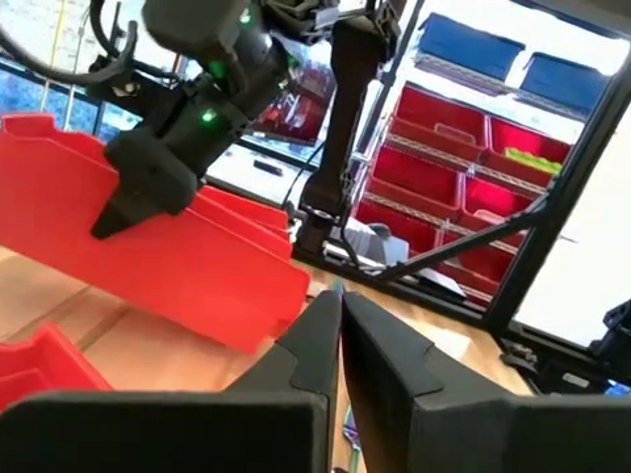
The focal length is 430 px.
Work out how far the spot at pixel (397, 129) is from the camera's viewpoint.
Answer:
around 2999 mm
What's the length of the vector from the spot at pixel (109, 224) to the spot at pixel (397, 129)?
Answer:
around 2850 mm
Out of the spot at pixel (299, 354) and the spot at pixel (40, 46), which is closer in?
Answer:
the spot at pixel (299, 354)
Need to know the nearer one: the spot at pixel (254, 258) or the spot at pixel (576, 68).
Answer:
the spot at pixel (254, 258)
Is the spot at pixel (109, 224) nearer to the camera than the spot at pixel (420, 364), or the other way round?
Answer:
the spot at pixel (420, 364)
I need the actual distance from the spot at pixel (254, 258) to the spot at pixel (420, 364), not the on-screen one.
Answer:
around 317 mm
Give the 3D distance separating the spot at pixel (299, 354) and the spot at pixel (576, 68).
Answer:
around 3207 mm
